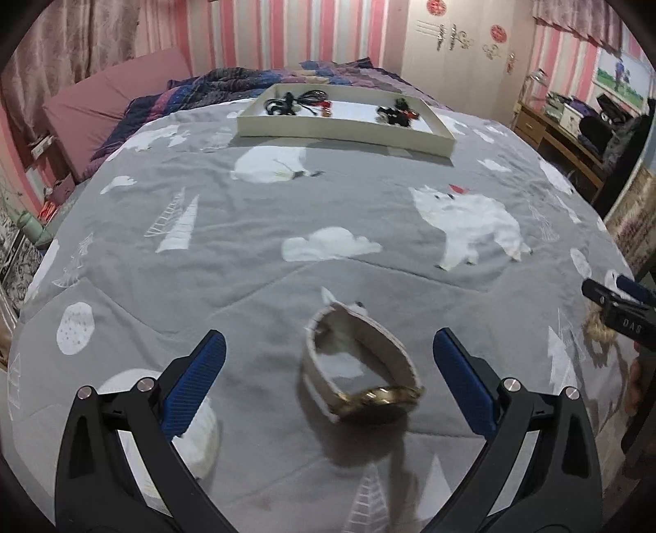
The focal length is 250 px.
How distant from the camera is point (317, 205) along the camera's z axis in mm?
245

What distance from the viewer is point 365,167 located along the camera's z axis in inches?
11.65

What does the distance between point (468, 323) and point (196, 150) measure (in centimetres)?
40.0

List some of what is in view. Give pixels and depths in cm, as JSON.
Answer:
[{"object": "white tray", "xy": [340, 135], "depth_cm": 33.4}, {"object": "folded dark patterned blanket", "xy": [230, 88], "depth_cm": 132.4}, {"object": "watch", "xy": [361, 369], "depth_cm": 15.0}, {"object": "grey bedspread", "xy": [254, 230], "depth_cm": 22.0}]

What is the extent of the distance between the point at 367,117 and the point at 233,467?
51.6 cm

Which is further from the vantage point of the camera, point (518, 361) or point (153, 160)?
point (153, 160)

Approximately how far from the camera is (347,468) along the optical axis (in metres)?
0.108

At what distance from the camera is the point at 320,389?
0.402ft

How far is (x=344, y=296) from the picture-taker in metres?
0.183

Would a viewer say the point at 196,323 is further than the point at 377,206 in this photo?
No

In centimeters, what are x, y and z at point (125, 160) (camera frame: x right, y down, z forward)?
(-35.8, -17.9, 31.4)

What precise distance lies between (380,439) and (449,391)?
0.181 feet

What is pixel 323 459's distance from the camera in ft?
0.366

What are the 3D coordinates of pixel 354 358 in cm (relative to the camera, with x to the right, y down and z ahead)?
(1.8, 6.3, 15.5)

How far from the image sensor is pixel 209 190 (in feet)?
0.841

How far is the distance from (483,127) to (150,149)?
0.730 m

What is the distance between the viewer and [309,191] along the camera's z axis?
258 millimetres

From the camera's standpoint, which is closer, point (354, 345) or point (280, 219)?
point (354, 345)
